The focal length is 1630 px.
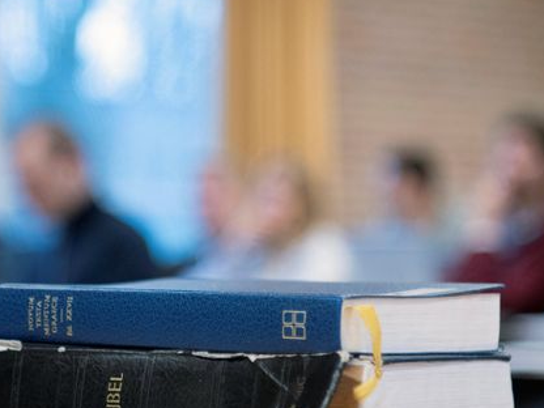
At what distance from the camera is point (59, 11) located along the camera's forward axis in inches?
313

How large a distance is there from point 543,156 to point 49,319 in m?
4.96

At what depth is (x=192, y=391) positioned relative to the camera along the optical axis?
90 centimetres

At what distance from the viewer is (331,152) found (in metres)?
8.59

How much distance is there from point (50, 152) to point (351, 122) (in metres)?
4.19

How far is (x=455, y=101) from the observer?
30.0ft

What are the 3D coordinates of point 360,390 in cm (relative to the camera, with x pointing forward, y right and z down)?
(86, 5, 10)

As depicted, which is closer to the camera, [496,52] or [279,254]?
[279,254]

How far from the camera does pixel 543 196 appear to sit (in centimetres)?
589

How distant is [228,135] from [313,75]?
1.90 feet

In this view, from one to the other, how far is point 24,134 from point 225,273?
136cm

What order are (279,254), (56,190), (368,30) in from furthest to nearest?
(368,30) → (279,254) → (56,190)

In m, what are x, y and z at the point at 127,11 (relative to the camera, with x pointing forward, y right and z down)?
(8.15, -0.73, -0.97)

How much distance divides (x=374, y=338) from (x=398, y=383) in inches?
1.4

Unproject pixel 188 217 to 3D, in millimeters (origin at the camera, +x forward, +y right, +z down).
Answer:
(8337, -425, 70)

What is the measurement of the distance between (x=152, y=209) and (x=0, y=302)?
7.25 metres

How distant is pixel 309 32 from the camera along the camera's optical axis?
843 centimetres

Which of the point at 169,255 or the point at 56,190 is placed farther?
the point at 169,255

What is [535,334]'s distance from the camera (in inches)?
184

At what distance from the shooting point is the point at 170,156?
27.1 ft

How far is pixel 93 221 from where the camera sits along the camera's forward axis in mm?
4516

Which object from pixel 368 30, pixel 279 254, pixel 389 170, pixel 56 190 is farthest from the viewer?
pixel 368 30
